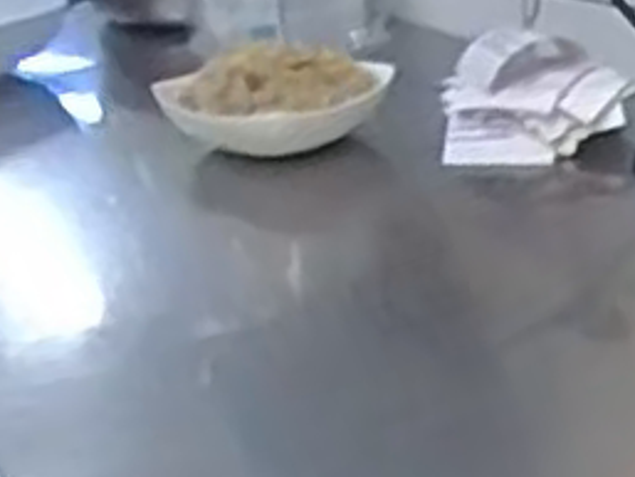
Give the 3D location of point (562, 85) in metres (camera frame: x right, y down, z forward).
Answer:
(0.175, -0.110, 1.055)

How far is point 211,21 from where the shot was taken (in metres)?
1.395

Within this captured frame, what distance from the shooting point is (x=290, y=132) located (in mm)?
1084

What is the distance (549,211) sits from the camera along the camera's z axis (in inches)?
44.28

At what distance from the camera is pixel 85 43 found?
1.626m

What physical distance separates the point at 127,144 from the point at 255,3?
0.167 m

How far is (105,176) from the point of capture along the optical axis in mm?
1158

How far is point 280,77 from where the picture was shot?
1073 mm

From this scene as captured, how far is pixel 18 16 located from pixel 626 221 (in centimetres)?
61.8

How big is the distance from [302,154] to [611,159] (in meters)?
0.231

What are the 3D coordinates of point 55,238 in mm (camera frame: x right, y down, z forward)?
(-205, 0, 1176)

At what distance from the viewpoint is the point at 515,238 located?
119.5cm

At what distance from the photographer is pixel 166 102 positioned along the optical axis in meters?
1.136

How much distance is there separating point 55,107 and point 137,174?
120 millimetres

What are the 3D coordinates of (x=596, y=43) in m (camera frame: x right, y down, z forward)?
(0.213, -0.149, 1.125)

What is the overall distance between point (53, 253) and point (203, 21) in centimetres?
32.6

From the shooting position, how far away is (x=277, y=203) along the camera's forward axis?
3.791 ft
